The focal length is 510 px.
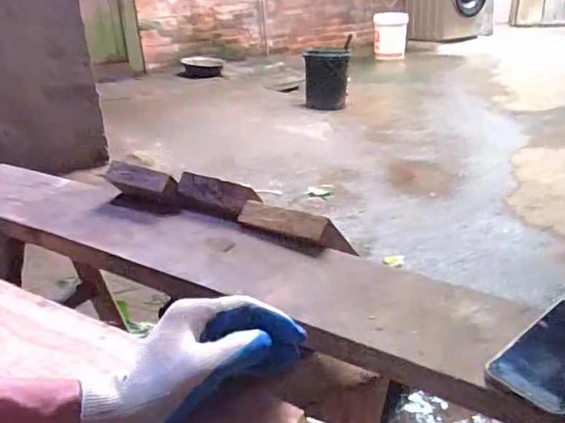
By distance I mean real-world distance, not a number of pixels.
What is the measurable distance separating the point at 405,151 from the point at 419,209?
705 mm

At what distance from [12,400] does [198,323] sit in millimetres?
121

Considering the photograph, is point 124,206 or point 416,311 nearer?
point 416,311

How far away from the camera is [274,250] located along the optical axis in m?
0.666

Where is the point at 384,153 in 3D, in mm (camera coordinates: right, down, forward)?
(500, -284, 2507)

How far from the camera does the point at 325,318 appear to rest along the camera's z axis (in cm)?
54.2

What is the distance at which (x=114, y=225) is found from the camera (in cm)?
74.8

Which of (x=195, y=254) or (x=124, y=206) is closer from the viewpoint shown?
(x=195, y=254)

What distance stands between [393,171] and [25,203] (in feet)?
5.766

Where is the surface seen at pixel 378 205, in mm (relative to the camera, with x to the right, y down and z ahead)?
(371, -24, 1970)

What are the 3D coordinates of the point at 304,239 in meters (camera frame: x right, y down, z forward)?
(0.029, 0.037, 0.666)

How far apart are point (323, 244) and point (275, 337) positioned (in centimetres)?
28.2

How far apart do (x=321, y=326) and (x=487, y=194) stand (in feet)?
5.489

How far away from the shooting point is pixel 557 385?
43.4 centimetres

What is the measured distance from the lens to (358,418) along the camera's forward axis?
62.1 cm

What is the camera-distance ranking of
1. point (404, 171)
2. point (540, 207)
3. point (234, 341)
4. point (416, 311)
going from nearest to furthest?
point (234, 341), point (416, 311), point (540, 207), point (404, 171)

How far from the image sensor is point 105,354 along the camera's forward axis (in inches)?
17.70

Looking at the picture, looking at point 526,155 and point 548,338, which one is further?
point 526,155

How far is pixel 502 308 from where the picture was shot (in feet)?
1.786

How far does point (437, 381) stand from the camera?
47.1 centimetres

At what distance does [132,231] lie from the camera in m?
0.729

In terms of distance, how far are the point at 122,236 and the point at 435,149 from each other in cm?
208.8

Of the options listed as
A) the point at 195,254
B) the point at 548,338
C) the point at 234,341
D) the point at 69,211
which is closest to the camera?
the point at 234,341
